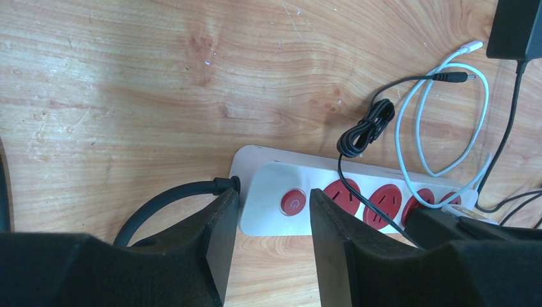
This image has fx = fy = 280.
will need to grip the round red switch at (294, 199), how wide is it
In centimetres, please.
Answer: 1.6 cm
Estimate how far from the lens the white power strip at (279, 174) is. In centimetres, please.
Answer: 14.6 cm
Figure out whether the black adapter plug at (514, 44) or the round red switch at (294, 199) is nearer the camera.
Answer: the round red switch
